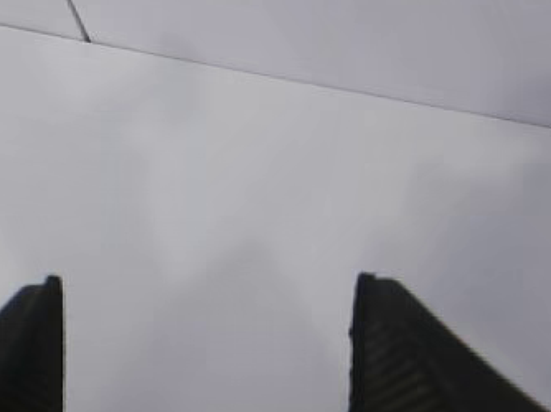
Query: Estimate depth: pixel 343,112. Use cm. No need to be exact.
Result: 52 centimeters
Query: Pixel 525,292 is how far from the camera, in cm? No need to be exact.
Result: 41 centimeters
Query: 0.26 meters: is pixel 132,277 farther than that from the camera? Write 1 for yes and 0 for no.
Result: 1
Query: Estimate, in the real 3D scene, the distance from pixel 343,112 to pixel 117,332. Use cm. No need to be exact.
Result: 20 centimeters
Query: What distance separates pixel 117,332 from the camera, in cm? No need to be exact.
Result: 44 centimeters
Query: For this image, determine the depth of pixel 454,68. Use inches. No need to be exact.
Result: 18 inches
